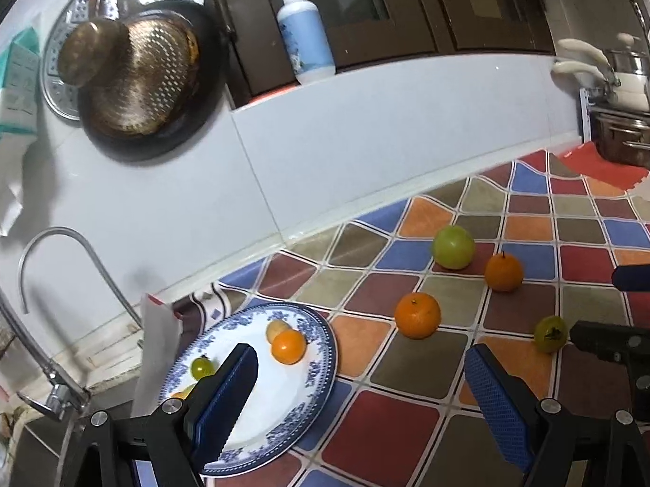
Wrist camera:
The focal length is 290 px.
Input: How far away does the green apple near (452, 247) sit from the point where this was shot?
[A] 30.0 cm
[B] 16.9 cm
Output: [A]
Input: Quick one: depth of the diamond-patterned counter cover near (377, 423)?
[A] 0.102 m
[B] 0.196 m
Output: [B]
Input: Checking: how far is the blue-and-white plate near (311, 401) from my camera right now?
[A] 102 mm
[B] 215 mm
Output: [B]
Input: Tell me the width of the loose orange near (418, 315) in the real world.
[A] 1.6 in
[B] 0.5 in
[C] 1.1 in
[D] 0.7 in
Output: [A]
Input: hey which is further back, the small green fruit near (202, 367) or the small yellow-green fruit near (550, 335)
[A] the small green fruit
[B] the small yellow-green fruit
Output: [A]
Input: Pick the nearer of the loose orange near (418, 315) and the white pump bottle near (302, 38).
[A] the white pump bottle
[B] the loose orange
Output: [B]
